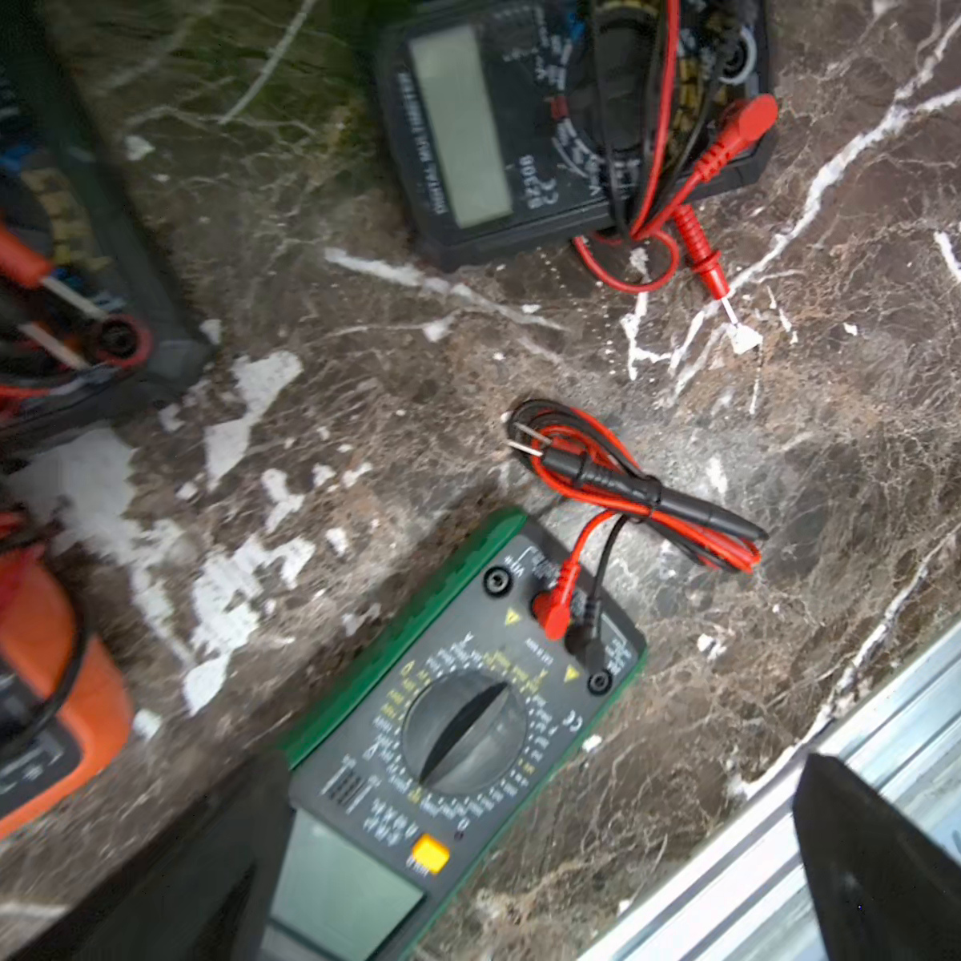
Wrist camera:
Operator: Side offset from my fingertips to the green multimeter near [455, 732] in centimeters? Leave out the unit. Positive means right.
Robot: -2.9
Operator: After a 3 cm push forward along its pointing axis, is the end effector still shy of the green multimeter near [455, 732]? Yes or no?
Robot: yes
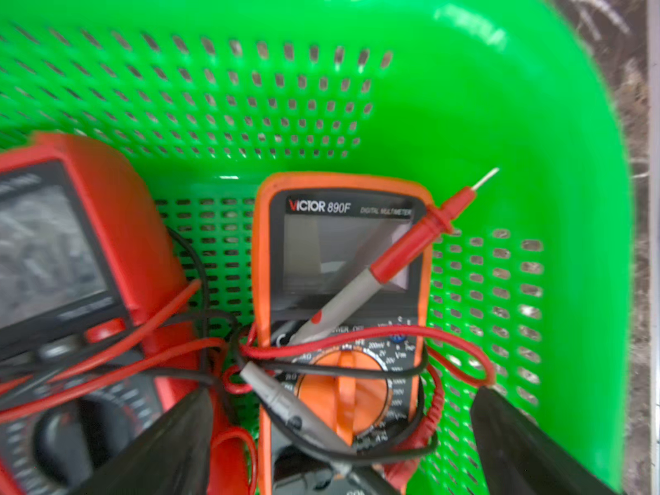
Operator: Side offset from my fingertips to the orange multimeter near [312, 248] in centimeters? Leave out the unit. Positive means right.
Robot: -1.3
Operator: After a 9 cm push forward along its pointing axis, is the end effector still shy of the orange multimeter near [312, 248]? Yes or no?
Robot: no
